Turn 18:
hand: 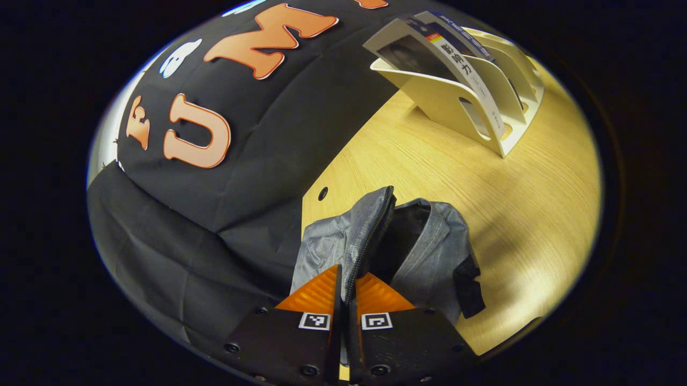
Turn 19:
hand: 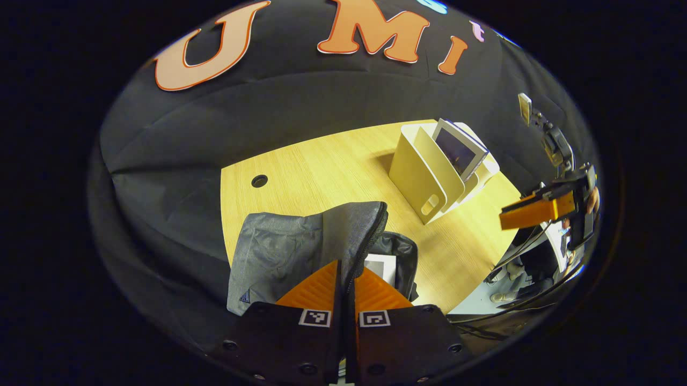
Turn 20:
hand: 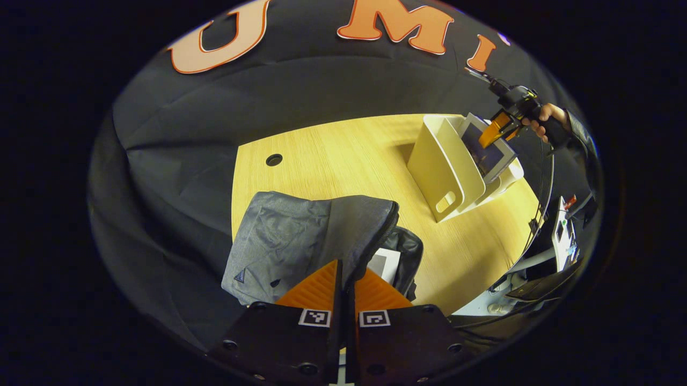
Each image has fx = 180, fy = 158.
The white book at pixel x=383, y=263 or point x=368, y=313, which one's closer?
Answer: Point x=368, y=313.
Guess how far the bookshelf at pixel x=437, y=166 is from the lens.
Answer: 35.0 cm.
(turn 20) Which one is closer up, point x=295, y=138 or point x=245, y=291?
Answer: Point x=245, y=291.
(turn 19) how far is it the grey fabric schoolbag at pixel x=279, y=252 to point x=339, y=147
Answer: 45.2 cm.
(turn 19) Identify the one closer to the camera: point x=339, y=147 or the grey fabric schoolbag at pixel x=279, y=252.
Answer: The grey fabric schoolbag at pixel x=279, y=252.
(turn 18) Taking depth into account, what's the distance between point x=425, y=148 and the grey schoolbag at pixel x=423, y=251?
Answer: 24.0 cm.
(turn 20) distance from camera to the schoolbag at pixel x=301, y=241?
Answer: 35.3 cm.
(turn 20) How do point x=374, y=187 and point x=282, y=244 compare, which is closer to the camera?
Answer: Point x=282, y=244.
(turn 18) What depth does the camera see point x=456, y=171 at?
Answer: 22.8 cm.
